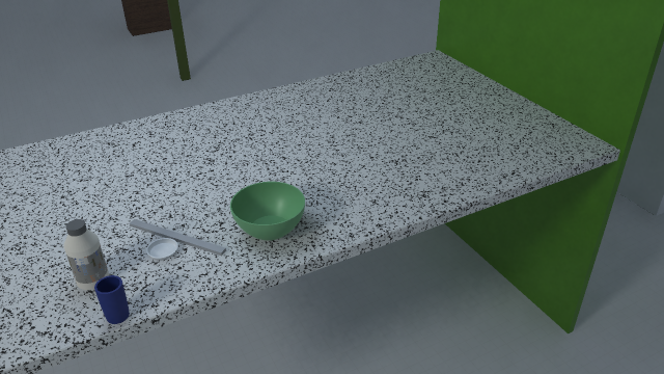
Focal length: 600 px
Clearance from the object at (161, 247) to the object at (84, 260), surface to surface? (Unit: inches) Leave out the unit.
2.9
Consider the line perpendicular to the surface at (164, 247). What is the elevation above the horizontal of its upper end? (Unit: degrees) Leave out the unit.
88
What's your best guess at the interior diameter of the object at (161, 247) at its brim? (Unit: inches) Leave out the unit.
2.1
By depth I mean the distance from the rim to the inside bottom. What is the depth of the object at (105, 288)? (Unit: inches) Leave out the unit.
2.6
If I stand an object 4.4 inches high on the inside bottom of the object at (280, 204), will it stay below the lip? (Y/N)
N
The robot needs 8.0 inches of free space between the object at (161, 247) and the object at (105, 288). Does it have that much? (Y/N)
N
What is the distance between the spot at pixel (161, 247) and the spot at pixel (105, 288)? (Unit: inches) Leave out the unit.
6.7
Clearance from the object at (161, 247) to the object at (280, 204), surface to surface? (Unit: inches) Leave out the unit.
4.5
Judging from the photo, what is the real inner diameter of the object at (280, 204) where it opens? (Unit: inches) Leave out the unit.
5.4
